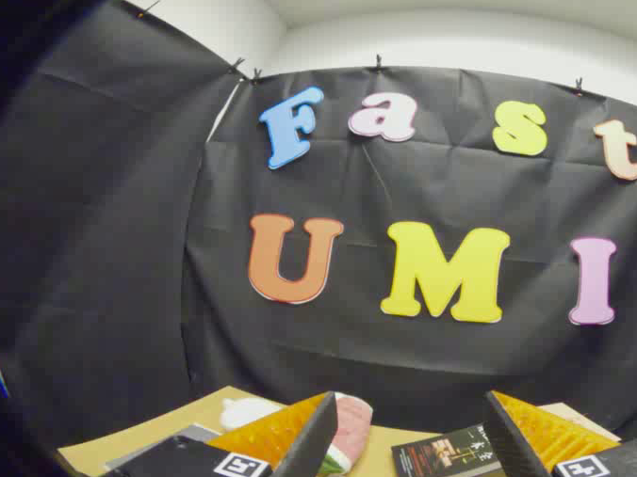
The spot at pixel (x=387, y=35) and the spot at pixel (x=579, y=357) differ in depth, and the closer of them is the spot at pixel (x=579, y=357).
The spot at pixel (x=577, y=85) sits 0.73 m from the camera.
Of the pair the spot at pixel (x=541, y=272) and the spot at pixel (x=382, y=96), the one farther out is the spot at pixel (x=382, y=96).
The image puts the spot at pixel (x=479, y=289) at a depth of 0.74 m.
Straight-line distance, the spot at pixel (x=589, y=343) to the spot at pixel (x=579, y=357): 0.06 m.
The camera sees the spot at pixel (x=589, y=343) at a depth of 0.57 m.
